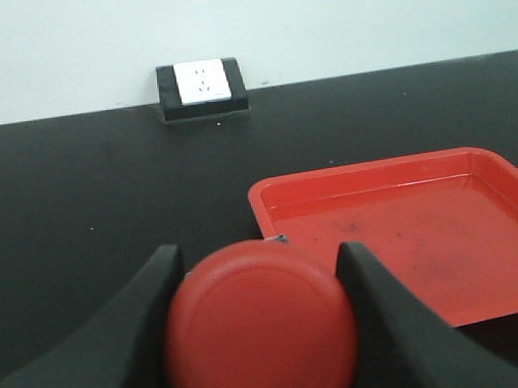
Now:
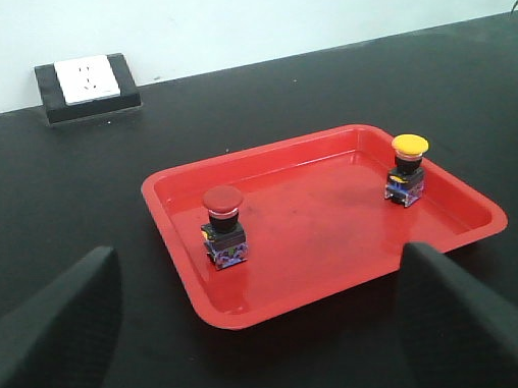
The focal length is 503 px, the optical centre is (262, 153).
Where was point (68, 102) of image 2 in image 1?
[184, 102]
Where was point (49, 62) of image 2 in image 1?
[169, 64]
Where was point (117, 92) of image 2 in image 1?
[228, 95]
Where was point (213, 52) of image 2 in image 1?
[322, 60]
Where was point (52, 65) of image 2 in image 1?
[171, 66]
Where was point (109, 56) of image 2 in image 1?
[223, 60]
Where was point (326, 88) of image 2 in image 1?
[439, 103]
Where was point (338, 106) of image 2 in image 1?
[450, 124]
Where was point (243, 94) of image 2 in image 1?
[350, 104]
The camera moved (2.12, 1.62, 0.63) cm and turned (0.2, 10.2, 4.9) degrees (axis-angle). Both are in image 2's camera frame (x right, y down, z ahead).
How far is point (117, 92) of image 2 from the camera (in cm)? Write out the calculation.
Same point in image 1: (228, 95)
Lens distortion: small
With the camera's turn undone = (228, 95) rotated by (-0.2, -10.2, -4.9) degrees = (131, 102)
Shift in x = 131 − 117 = 14 px
Pixels from centre = 131 − 262 = -131 px
Depth = (focal length × move right − pixels from centre × move ahead) / shift = (503 × 2.12 − (-131) × 0.63) / 14 = (1066.36 − (-82.53)) / 14 = 1148.89 / 14 = 82.1 cm
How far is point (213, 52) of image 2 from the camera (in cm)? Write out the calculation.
Same point in image 1: (322, 60)
Lens distortion: small
With the camera's turn undone = (322, 60) rotated by (-0.2, -10.2, -4.9) degrees = (224, 61)
Shift in x = 224 − 213 = 11 px
Pixels from centre = 224 − 262 = -38 px
Depth = (focal length × move right − pixels from centre × move ahead) / shift = (503 × 2.12 − (-38) × 0.63) / 11 = (1066.36 − (-23.94)) / 11 = 1090.3 / 11 = 99.1 cm
